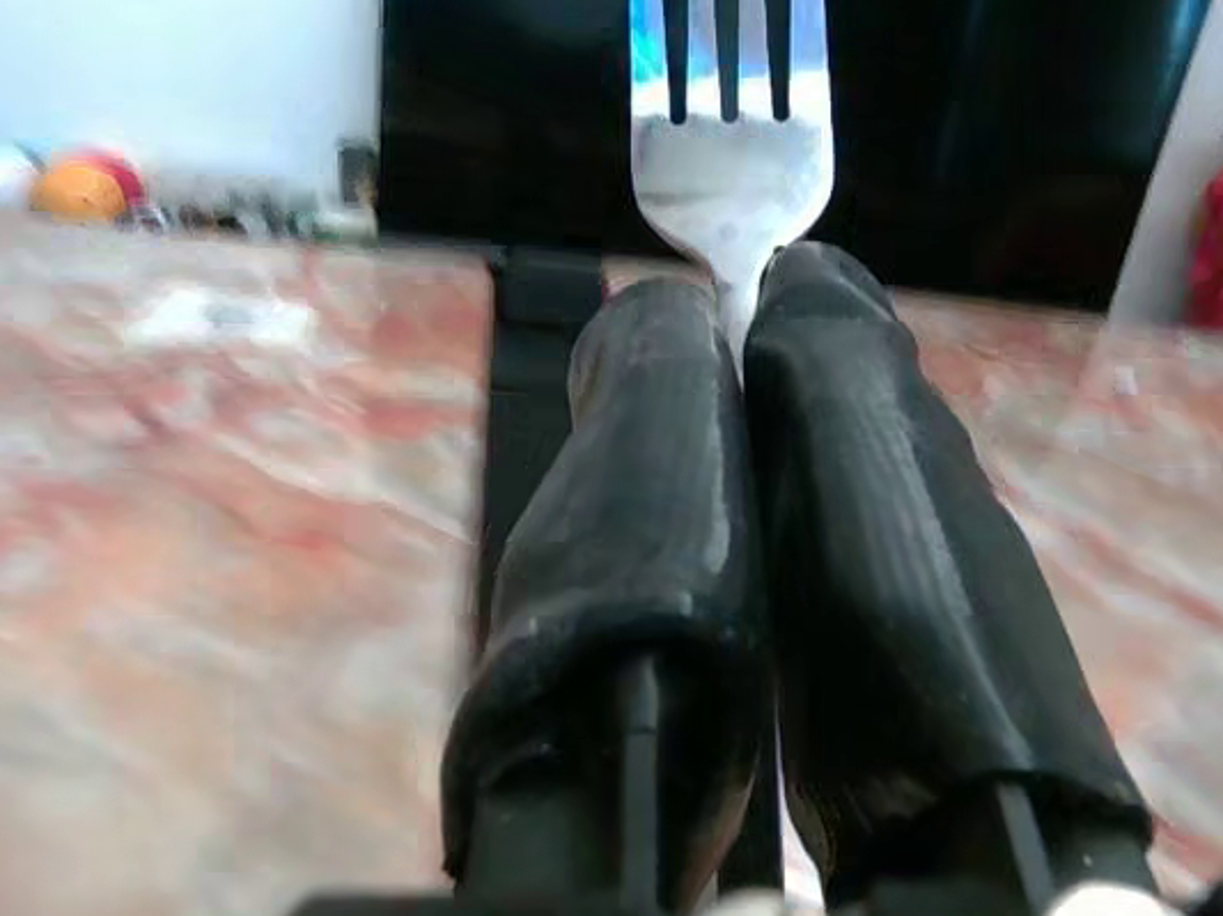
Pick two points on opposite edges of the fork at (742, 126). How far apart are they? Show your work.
True size ≈ 2.3 cm
Edge pixels: (632, 126), (831, 126)
Size in the image = 831 - 632 = 199 px
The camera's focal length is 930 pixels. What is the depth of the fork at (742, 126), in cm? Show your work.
Distance = focal length * true size / size in the image = 930 * 2.3 / 199 = 10.7 cm
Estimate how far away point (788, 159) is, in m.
0.106
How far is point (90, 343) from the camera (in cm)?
52.0
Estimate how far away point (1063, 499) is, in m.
0.518
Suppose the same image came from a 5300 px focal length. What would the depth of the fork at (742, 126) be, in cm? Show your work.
Distance = focal length * true size / size in the image = 5300 * 2.3 / 199 = 61.3 cm
